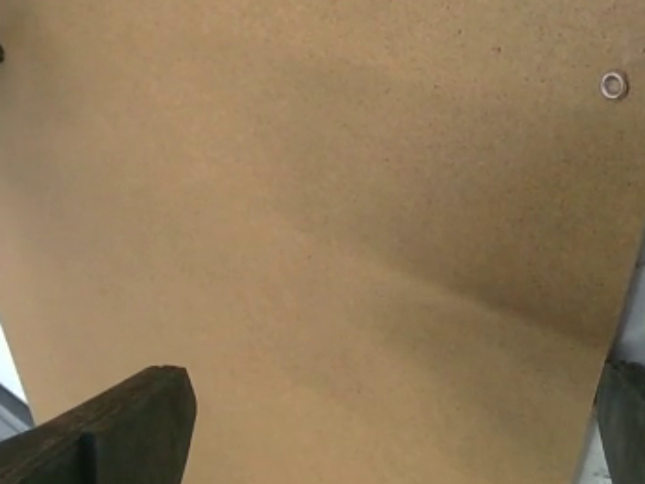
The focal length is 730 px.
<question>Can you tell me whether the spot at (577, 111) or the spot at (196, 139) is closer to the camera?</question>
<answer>spot at (577, 111)</answer>
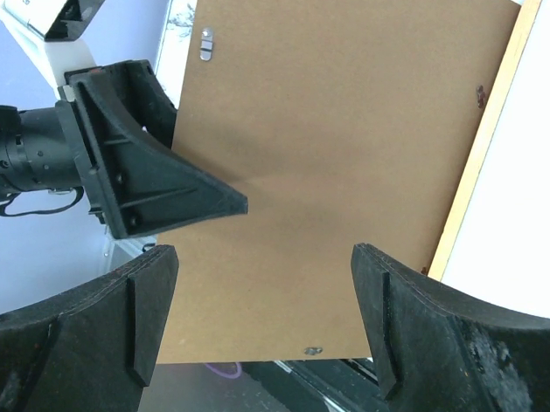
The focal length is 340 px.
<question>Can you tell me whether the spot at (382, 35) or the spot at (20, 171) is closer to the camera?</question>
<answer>spot at (20, 171)</answer>
